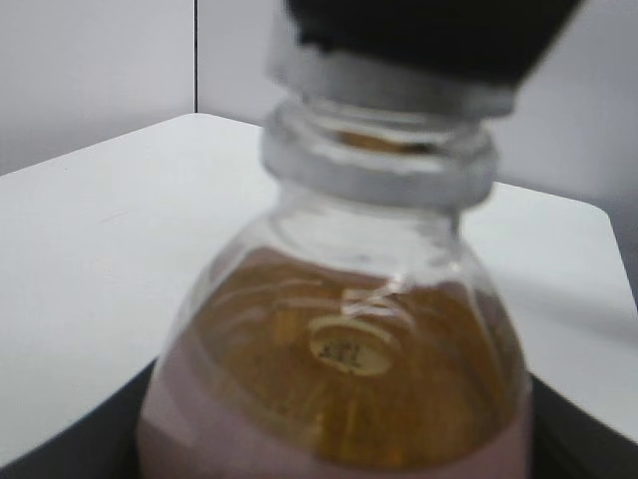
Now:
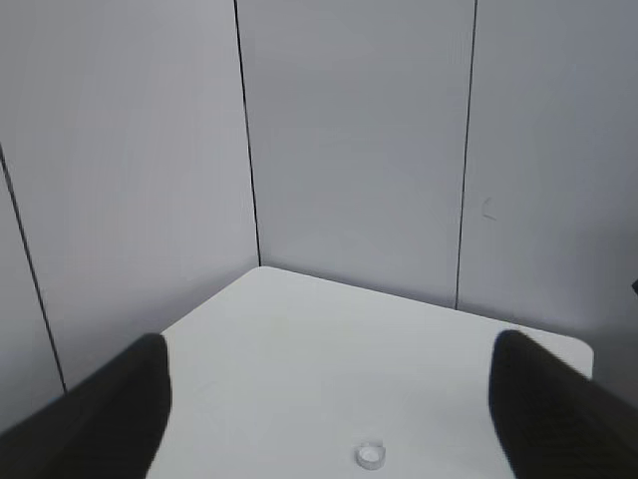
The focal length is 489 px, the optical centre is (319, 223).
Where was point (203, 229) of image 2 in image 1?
[109, 23]
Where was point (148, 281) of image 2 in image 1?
[21, 77]
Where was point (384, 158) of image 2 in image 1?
out of view
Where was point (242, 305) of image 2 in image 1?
[161, 138]
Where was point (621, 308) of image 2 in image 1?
out of view
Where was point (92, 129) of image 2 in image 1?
out of view
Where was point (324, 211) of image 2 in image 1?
[280, 25]
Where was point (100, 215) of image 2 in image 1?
out of view
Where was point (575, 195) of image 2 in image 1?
out of view
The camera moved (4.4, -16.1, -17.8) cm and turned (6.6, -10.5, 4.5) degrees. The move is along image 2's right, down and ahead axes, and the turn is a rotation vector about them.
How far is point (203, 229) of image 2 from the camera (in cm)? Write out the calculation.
Match in image 1: (109, 23)
Lens distortion: small
Without the rotation = (109, 23) rotated by (-6.6, 10.5, -4.5) degrees = (203, 108)
Parallax in y = 108 - 229 = -121 px
Pixels from centre = 108 - 223 = -115 px
Depth = (focal length * move down - pixels from centre * move ahead) / parallax = (489 * (-16.1) - (-115) * (-17.8)) / (-121) = (-7872.9 - 2047) / (-121) = -9919.9 / (-121) = 82.0 cm
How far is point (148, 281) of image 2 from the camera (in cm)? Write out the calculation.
Match in image 1: (21, 77)
Lens distortion: small
Without the rotation = (21, 77) rotated by (-6.6, 10.5, -4.5) degrees = (131, 164)
Parallax in y = 164 - 281 = -117 px
Pixels from centre = 164 - 223 = -59 px
Depth = (focal length * move down - pixels from centre * move ahead) / parallax = (489 * (-16.1) - (-59) * (-17.8)) / (-117) = (-7872.9 - 1050.2) / (-117) = -8923.1 / (-117) = 76.3 cm
